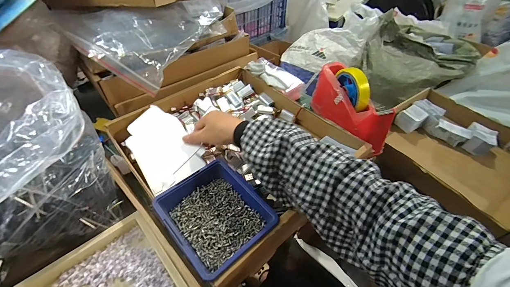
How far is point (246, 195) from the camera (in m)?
0.335
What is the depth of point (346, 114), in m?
0.471
